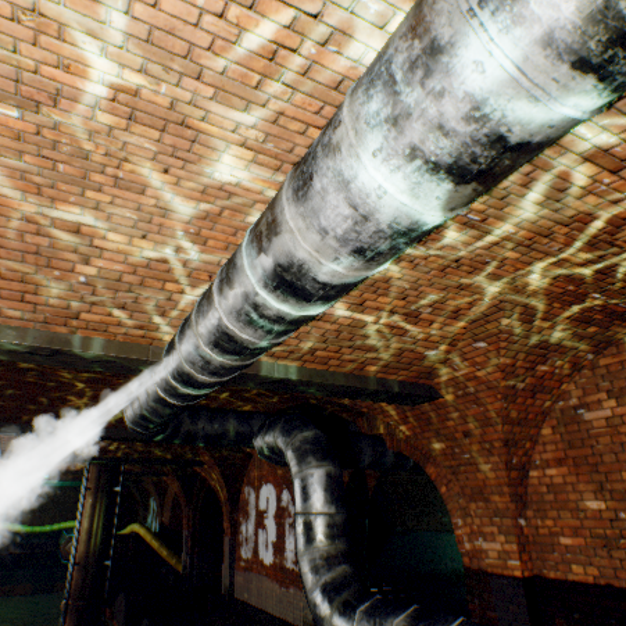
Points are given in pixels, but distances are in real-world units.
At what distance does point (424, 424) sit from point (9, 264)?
512 centimetres

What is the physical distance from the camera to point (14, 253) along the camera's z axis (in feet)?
9.47

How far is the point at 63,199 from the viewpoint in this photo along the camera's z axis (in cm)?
256

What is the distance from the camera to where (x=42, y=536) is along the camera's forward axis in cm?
2617

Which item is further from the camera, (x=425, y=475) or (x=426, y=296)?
(x=425, y=475)

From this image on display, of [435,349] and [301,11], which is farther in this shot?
[435,349]

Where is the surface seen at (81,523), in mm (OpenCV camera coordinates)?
(-7213, 6550, 13277)

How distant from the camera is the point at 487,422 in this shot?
5.35m

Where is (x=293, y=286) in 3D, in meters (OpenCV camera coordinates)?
(-0.10, -0.13, 2.19)

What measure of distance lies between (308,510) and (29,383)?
4.47 m

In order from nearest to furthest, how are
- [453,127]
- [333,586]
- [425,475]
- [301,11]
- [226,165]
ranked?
[453,127] < [301,11] < [226,165] < [333,586] < [425,475]

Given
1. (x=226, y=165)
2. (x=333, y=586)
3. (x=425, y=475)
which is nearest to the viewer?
(x=226, y=165)

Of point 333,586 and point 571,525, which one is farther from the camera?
point 571,525

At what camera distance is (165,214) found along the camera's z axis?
275 centimetres

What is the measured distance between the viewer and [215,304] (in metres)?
2.74

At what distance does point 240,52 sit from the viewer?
5.95 feet

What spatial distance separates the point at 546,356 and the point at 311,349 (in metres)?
2.57

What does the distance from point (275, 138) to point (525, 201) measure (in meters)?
1.60

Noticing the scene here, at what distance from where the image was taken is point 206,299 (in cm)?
294

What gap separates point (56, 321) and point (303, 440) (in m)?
3.08

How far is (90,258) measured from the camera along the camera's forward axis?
3021mm

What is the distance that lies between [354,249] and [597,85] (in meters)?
0.93

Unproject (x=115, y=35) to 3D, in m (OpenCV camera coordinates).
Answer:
(-0.78, -1.09, 1.73)
